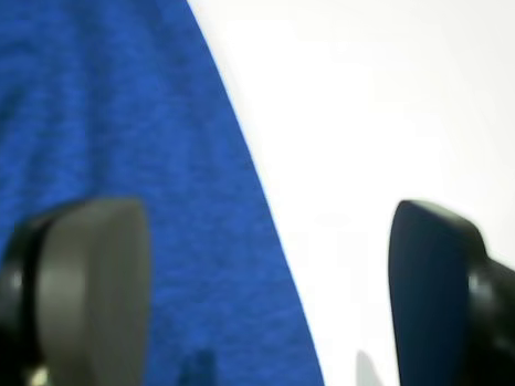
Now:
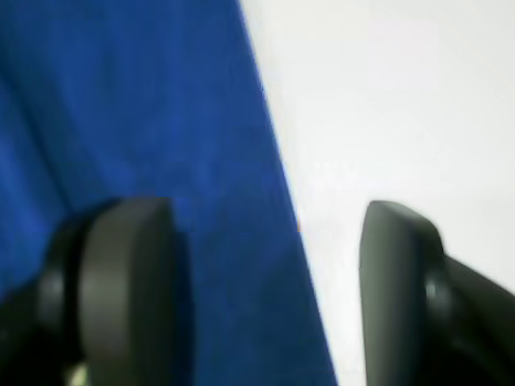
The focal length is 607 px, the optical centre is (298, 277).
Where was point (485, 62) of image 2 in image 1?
[300, 99]
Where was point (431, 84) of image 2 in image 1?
[269, 112]
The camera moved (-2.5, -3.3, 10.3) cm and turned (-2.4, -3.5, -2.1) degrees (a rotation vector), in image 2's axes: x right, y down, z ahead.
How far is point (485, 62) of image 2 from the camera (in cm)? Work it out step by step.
Match in image 1: (300, 99)
Lens distortion: small
Without the rotation = (300, 99) rotated by (2.4, 3.5, 2.1) degrees = (345, 71)
Shift in x = 345 − 485 = -140 px
Pixels from centre = 345 − 298 = 47 px
Depth = (focal length × move right − pixels from centre × move ahead) ÷ shift = (607 × (-2.5) − 47 × 10.3) ÷ (-140) = (-1517.5 − 484.1) ÷ (-140) = -2001.6 ÷ (-140) = 14.3 cm
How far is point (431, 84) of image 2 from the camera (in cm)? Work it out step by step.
Match in image 1: (269, 112)
Lens distortion: small
Without the rotation = (269, 112) rotated by (2.4, 3.5, 2.1) degrees = (313, 84)
Shift in x = 313 − 431 = -118 px
Pixels from centre = 313 − 298 = 15 px
Depth = (focal length × move right − pixels from centre × move ahead) ÷ shift = (607 × (-2.5) − 15 × 10.3) ÷ (-118) = (-1517.5 − 154.5) ÷ (-118) = -1672 ÷ (-118) = 14.2 cm
